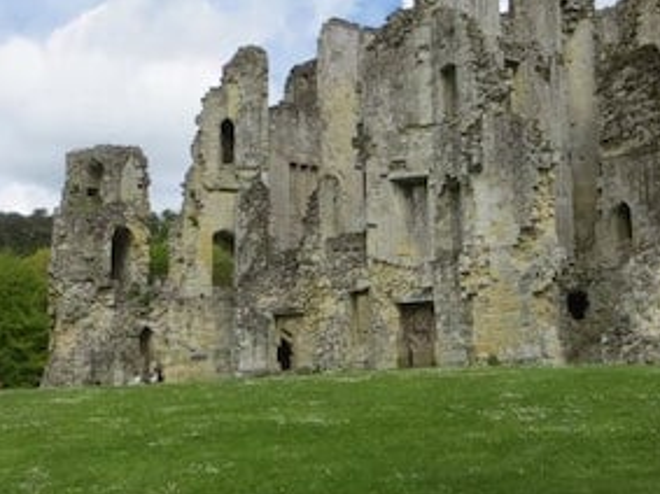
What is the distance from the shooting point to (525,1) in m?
52.2

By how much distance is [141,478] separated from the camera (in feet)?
57.8

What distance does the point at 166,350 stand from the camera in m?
54.9

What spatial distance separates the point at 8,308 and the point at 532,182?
146 feet

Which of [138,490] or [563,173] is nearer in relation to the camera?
[138,490]

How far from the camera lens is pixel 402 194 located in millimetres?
47913

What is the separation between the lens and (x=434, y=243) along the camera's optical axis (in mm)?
46079

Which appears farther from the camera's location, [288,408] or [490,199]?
[490,199]

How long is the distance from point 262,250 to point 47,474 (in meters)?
36.6

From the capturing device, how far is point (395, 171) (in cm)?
4755

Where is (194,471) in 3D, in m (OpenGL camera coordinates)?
(-1.62, -2.71, -17.84)

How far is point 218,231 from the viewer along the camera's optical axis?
5990 centimetres

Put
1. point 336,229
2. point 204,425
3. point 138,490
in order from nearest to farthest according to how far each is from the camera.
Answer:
point 138,490 < point 204,425 < point 336,229

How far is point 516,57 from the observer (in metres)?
50.1

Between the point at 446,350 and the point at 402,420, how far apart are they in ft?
76.8

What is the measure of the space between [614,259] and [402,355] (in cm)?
761

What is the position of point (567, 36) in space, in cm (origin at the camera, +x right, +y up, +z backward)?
(884, 785, -5350)

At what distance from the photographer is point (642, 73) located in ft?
154

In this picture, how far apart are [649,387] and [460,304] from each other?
64.2ft

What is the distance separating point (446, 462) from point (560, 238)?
33.8m

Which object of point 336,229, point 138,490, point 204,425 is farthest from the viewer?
point 336,229

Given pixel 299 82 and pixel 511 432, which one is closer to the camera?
pixel 511 432

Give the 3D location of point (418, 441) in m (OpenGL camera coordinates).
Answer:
(1.17, -2.56, -19.23)
